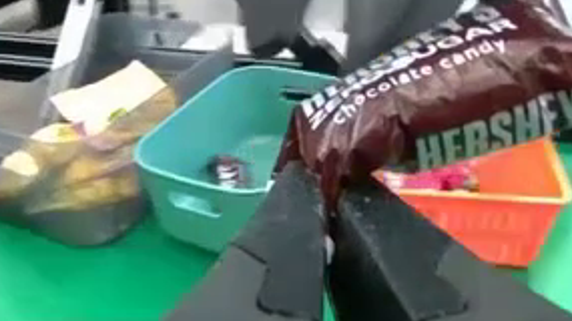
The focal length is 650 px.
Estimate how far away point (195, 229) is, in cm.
38.7
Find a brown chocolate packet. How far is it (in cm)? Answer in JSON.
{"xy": [466, 103], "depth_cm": 9.6}
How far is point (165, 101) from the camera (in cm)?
46.3
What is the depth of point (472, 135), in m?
0.097
